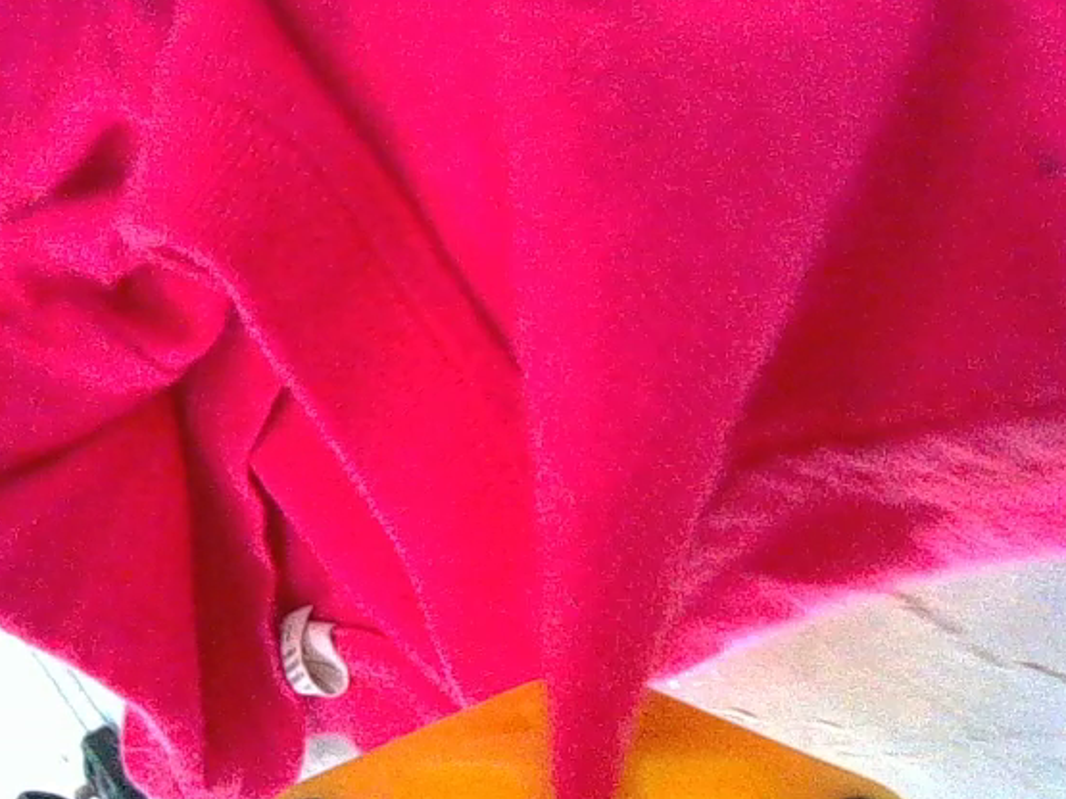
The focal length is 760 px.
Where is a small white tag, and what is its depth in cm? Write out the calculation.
Pixel: (315, 671)
Opposite edges: (295, 612), (324, 695)
Size in pixels = sqrt((324 - 295)^2 + (695 - 612)^2) = 88 px
Real size: about 1.8 cm
Distance from the camera = focal length * real size / size in pixels = 760 * 1.8 / 88 = 15.5 cm
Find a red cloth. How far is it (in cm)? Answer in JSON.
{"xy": [623, 317], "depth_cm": 8.9}
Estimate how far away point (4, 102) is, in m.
0.134
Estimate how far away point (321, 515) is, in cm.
13.9
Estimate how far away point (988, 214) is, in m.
0.075
